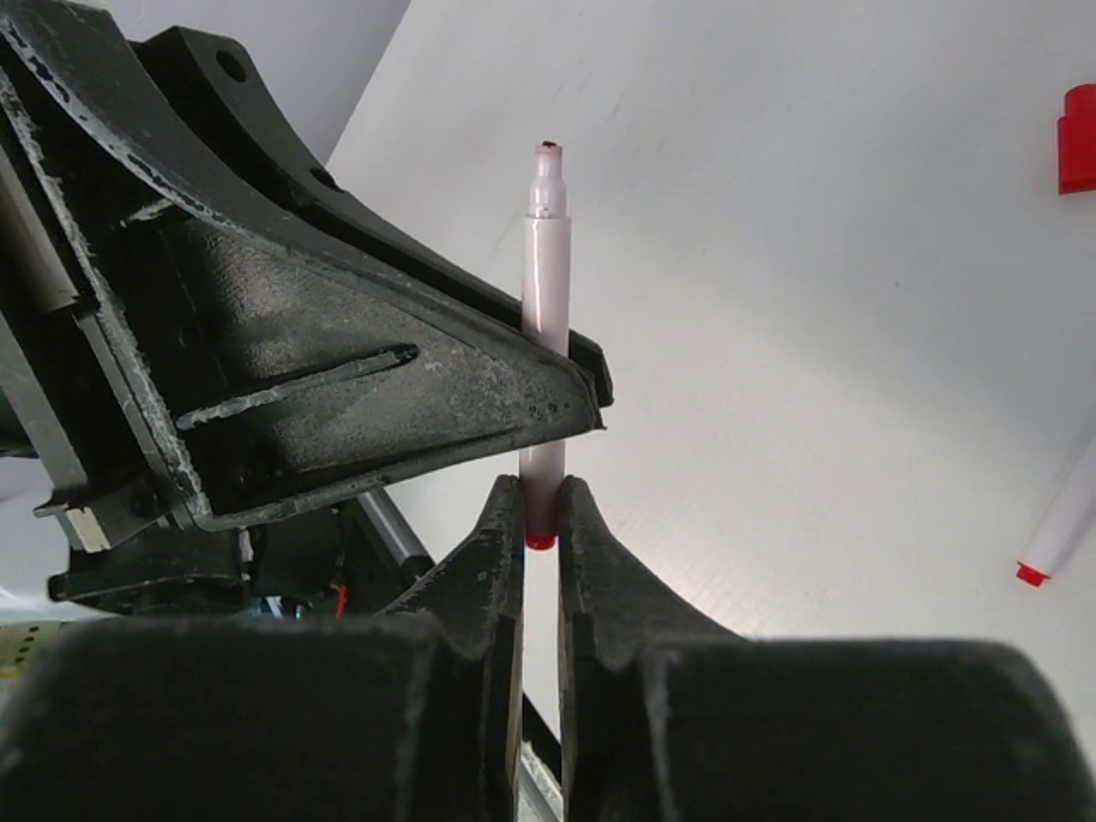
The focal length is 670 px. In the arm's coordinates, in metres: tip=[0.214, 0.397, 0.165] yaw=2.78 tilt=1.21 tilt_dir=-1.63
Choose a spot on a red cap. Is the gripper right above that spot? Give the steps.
Red cap: at (1024, 572)
Spot straight below the gripper: (784, 515)
Gap right in the image ≈ 0.079 m
Gap up in the image ≈ -0.022 m
Image right, in the arm's axes = (cos(yaw), sin(yaw)) = (cos(2.78), sin(2.78)) = (-0.935, 0.354)
Image up, in the arm's axes = (-sin(yaw), cos(yaw)) = (-0.354, -0.935)
Move = gap right · image right + gap up · image up = 0.079 · (-0.935, 0.354) + (-0.022) · (-0.354, -0.935) = (-0.066, 0.049) m
Goal = tip + move = (0.214, 0.397) + (-0.066, 0.049) = (0.148, 0.446) m
Distance to move = √((-0.066)² + 0.049²) = 0.082 m
Lined up (within 0.02 m)? 0.082 ≥ 0.02, so no
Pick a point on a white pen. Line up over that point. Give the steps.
White pen: at (545, 295)
Spot straight below the gripper: (784, 515)
Gap right in the image ≈ 0.020 m (as if seen from straight overhead; perspective puts the point's pixel left of the landing spot)
Gap up in the image ≈ 0.032 m
Image right, in the arm's axes = (cos(yaw), sin(yaw)) = (cos(2.78), sin(2.78)) = (-0.935, 0.354)
Image up, in the arm's axes = (-sin(yaw), cos(yaw)) = (-0.354, -0.935)
Move = gap right · image right + gap up · image up = 0.020 · (-0.935, 0.354) + 0.032 · (-0.354, -0.935) = (-0.030, -0.023) m
Goal = tip + move = (0.214, 0.397) + (-0.030, -0.023) = (0.184, 0.374) m
Distance to move = √((-0.030)² + (-0.023)²) = 0.038 m
Lined up before the move (within 0.02 m)? 0.038 ≥ 0.02, so no
